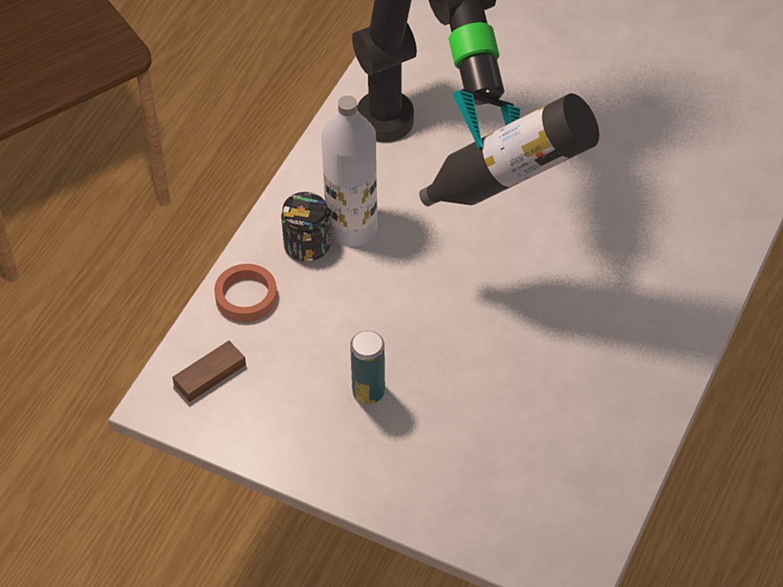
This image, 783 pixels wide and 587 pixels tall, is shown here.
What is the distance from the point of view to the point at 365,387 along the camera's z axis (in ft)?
9.355

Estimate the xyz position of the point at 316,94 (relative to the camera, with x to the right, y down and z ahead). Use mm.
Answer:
(-177, -469, 4282)

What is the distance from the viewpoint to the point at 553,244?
3.082 m

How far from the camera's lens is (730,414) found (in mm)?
3743

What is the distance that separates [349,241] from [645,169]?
54.3 centimetres

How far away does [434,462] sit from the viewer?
282.7 centimetres

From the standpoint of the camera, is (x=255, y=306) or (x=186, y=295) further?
(x=186, y=295)

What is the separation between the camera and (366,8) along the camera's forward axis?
4.450 meters

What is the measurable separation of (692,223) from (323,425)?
74.2 cm

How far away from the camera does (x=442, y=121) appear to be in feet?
10.659

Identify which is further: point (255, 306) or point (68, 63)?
point (68, 63)

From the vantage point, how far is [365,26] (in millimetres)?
4414

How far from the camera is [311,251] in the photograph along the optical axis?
3.036 metres

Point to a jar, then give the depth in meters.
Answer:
[306,226], 2.986 meters

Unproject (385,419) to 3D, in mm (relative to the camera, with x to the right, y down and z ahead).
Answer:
(-9, 200, 2874)

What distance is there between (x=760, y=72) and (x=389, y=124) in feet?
2.275

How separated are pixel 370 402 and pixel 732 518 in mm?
1042

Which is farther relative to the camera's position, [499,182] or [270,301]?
[270,301]
